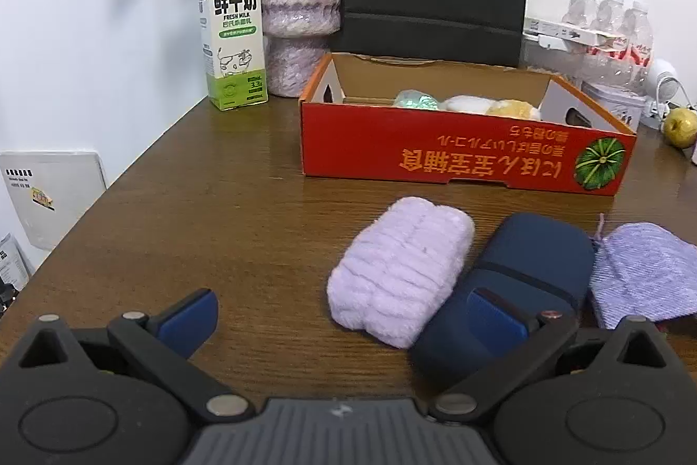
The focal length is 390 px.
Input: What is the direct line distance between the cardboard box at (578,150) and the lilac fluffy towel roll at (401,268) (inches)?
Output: About 9.5 inches apart.
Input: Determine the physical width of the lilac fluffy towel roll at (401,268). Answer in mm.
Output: 58 millimeters
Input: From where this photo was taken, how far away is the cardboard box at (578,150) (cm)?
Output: I'd estimate 31.3 centimeters.
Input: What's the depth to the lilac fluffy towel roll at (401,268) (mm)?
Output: Roughly 189 millimeters from the viewpoint.
